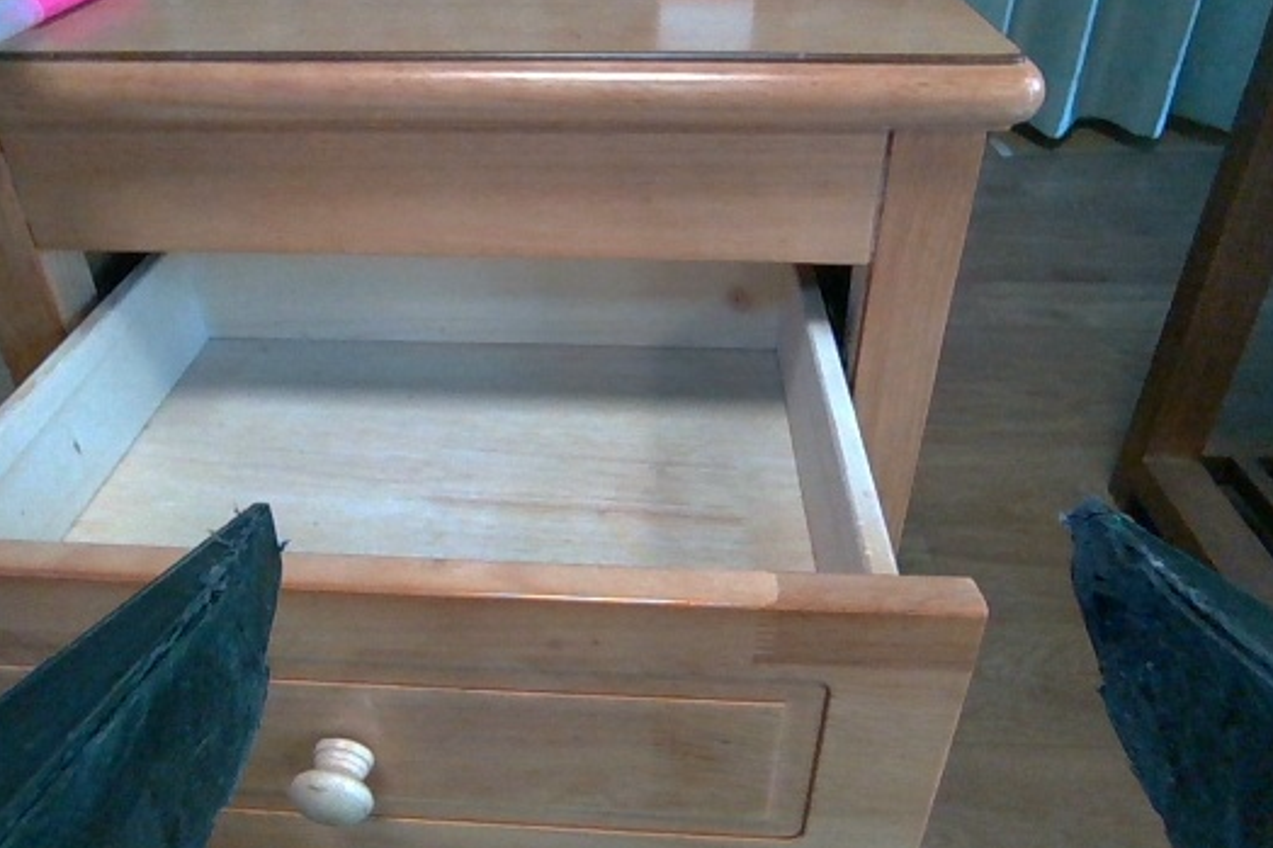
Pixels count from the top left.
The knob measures 2.2 cm across.
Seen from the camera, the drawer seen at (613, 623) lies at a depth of 25.5 cm.
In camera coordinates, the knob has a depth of 27.9 cm.
